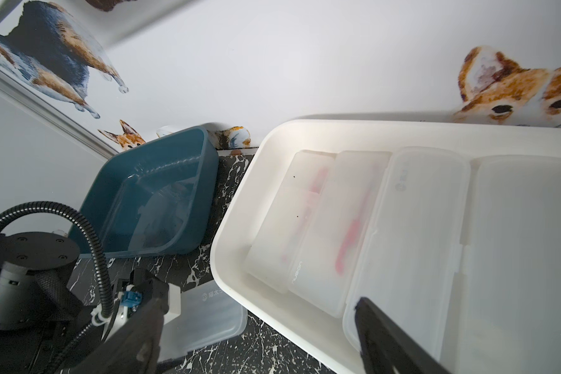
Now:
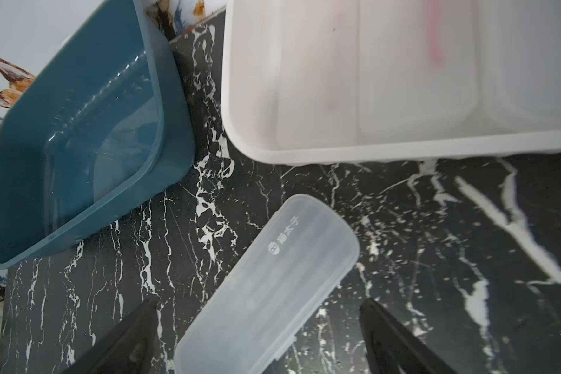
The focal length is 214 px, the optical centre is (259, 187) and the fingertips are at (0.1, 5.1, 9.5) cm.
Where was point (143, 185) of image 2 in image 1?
[162, 252]
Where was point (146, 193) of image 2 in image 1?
[163, 254]
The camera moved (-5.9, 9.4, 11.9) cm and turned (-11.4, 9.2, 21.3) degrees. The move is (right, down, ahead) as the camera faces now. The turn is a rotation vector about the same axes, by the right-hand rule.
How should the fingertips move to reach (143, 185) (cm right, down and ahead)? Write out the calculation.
Match in image 1: (162, 252)
Lens distortion: small, but non-square pixels can throw off triangulation
Depth by eye ≈ 21.8 cm
Right of the camera = (x - centre x) · depth / focal length = (143 - 259) · 21.8 / 214 = -11.8 cm
Down from the camera = (y - centre y) · depth / focal length = (185 - 187) · 21.8 / 214 = -0.2 cm
Offset = (right, down, depth) - fingertips = (-11.8, -0.2, 21.8) - (0.1, 5.1, 9.5) = (-11.9, -5.3, 12.3) cm
Between the fingers? no
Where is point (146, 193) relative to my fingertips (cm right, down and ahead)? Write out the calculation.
Match in image 1: (163, 254)
Lens distortion: small, but non-square pixels can throw off triangulation
Depth by eye ≈ 24.5 cm
Right of the camera = (x - centre x) · depth / focal length = (146 - 259) · 24.5 / 214 = -12.9 cm
Down from the camera = (y - centre y) · depth / focal length = (193 - 187) · 24.5 / 214 = 0.7 cm
Offset = (right, down, depth) - fingertips = (-12.9, 0.7, 24.5) - (0.1, 5.1, 9.5) = (-13.0, -4.4, 15.0) cm
Between the fingers? no
